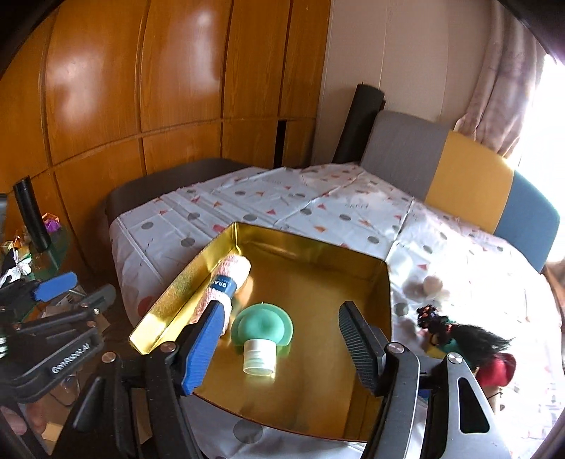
Prompt: Quick one: depth of the surface at (266,309)?
Response: About 265 mm

Prompt: Find the distance between the surface at (266,309) and the gold tin located at (170,299).
Response: About 128 mm

Prompt: Report the point-to-point distance between the rolled pink towel located at (229,279) and the green mushroom-shaped toy located at (263,326).
Response: About 85 mm

